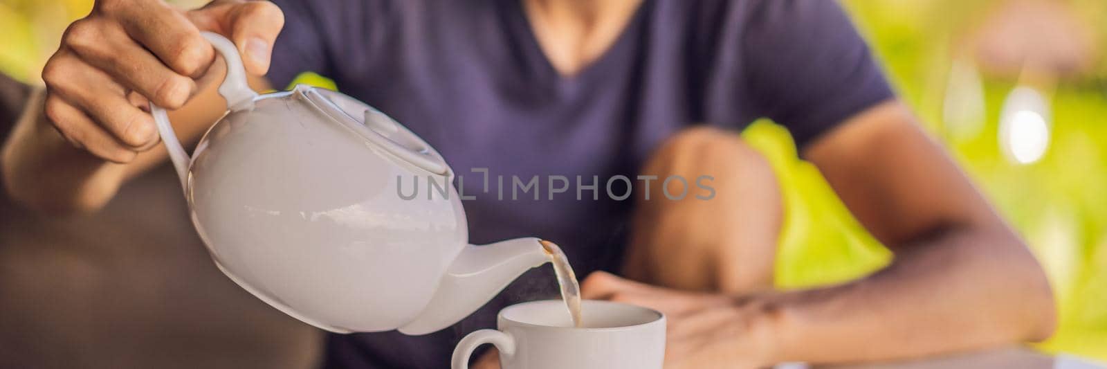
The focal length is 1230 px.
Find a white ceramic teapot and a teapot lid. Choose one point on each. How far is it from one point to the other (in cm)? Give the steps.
White ceramic teapot: pixel (335, 213), depth ~ 58.0 cm
Teapot lid: pixel (376, 127), depth ~ 60.7 cm
Difference across the image ~ 4.4 cm
Depth difference = 60.7 - 58.0 = 2.7 cm
Total distance = sqrt(difference across the image**2 + depth difference**2) = sqrt(4.4**2 + 2.7**2) = 5.2 cm
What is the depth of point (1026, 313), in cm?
81.4
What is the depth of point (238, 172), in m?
0.585
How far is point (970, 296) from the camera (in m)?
0.793
